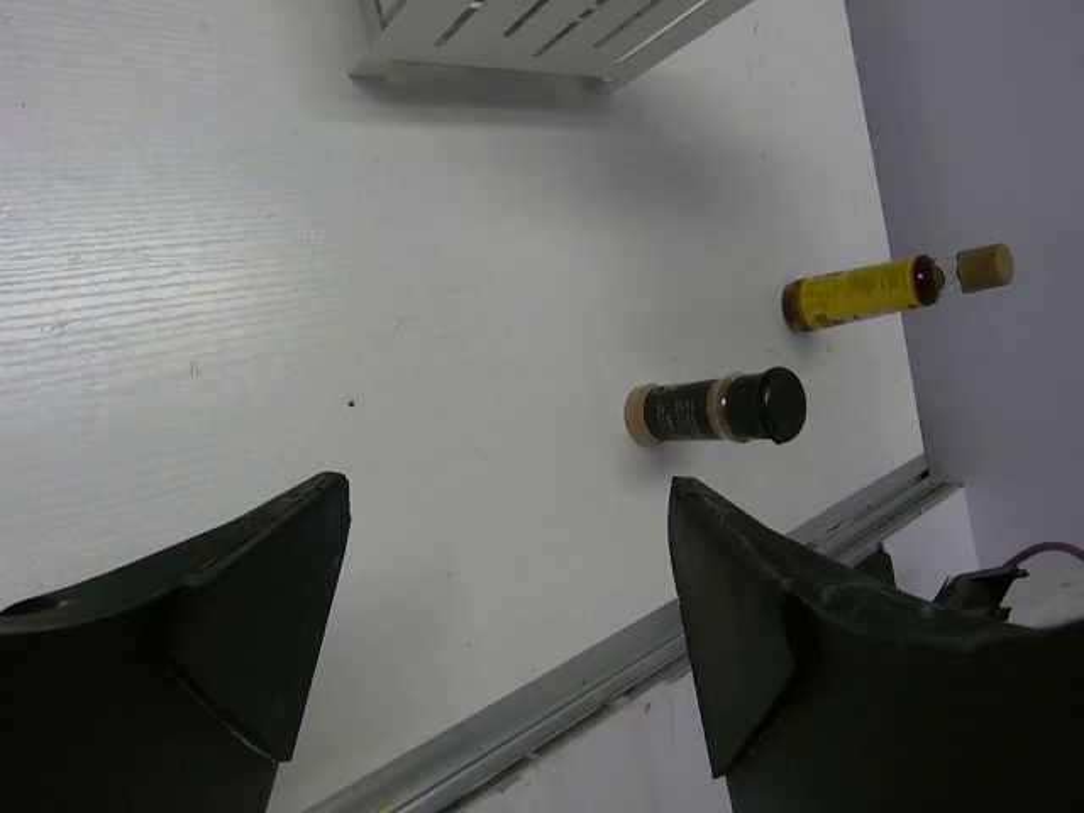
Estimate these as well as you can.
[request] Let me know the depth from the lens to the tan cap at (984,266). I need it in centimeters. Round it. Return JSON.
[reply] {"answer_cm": 43}
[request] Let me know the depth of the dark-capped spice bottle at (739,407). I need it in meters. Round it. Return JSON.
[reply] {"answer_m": 0.35}
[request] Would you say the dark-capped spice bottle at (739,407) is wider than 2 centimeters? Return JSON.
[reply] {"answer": true}
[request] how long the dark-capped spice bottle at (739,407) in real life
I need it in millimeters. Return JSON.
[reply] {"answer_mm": 109}
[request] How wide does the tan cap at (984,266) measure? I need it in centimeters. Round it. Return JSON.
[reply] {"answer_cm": 3}
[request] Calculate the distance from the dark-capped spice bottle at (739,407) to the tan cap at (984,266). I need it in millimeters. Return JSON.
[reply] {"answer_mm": 220}
